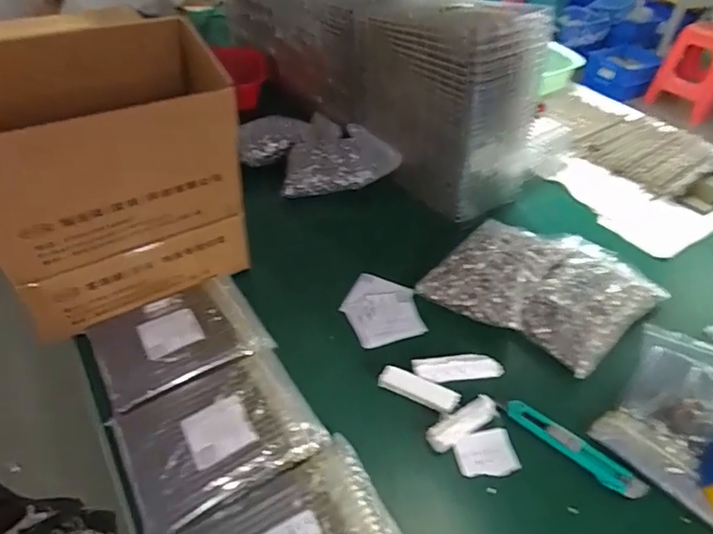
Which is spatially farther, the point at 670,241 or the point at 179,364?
the point at 670,241

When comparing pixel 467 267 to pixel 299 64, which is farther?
pixel 299 64

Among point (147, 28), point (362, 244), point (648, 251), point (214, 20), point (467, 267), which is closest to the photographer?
point (147, 28)

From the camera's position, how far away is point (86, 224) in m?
0.55

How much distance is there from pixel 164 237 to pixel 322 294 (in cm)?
49.9

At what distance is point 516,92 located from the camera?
737 millimetres

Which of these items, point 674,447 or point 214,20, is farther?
point 214,20

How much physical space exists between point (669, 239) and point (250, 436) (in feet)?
2.46

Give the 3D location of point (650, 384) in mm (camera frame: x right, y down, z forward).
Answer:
(374, 147, 647)

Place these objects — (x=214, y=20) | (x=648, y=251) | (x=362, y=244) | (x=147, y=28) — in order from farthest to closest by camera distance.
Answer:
1. (x=214, y=20)
2. (x=362, y=244)
3. (x=648, y=251)
4. (x=147, y=28)

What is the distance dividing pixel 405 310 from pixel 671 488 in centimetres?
35.5

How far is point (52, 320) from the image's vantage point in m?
0.63

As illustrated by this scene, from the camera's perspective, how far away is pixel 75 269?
59.5 cm

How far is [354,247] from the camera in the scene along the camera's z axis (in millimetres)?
1044

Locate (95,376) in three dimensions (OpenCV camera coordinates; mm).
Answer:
(-297, 121, 602)

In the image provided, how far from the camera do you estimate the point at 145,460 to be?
533mm

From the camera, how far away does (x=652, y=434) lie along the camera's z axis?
22.18 inches

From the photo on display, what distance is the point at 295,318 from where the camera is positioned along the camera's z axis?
1.11m

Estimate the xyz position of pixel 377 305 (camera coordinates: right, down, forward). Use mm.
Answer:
(30, 51, 716)

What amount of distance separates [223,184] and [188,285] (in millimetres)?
168

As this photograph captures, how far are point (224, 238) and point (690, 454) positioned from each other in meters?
0.60

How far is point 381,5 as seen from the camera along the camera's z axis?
34.90 inches

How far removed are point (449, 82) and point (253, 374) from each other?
492 mm
